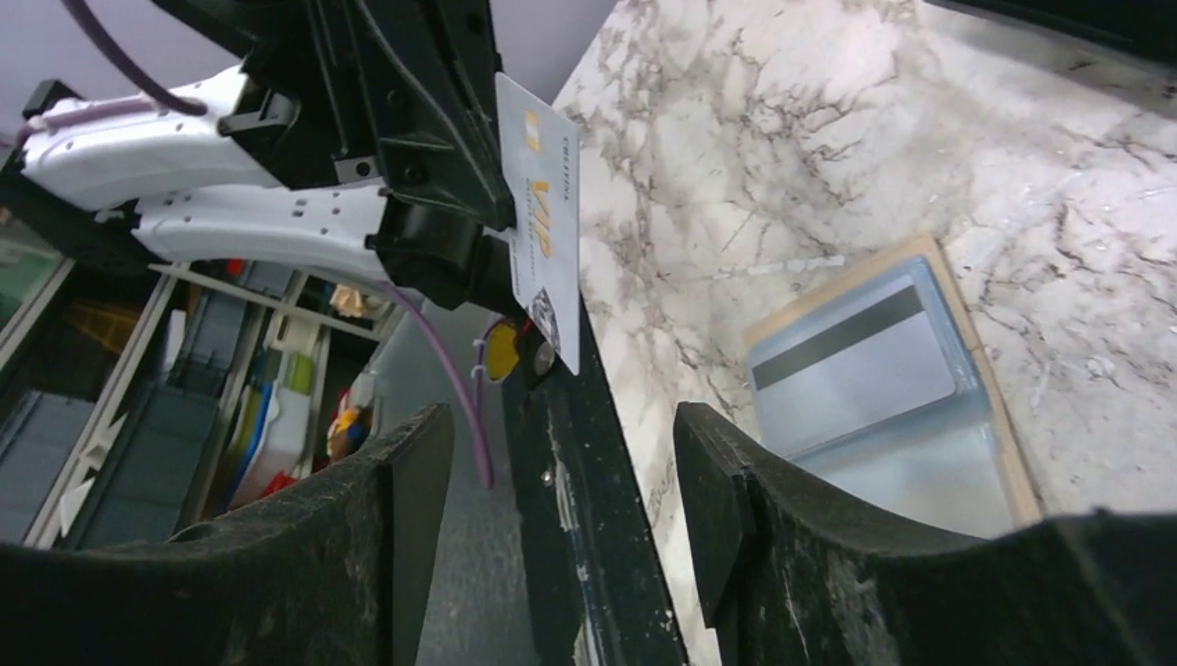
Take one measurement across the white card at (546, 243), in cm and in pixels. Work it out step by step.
Actual span ≈ 8.2 cm
Edges: (535, 97), (555, 348)
Apparent span = sqrt((555 - 535)^2 + (348 - 97)^2) = 252 px
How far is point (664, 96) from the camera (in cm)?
48.3
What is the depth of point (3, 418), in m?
1.763
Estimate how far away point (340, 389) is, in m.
2.469
